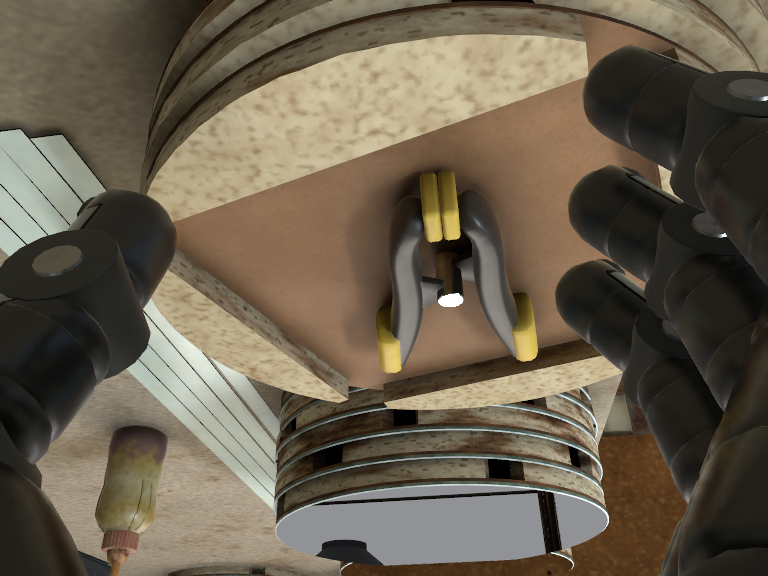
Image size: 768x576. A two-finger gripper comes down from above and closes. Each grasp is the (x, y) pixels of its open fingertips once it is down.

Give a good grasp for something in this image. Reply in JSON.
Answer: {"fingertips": [[368, 279], [531, 265]]}

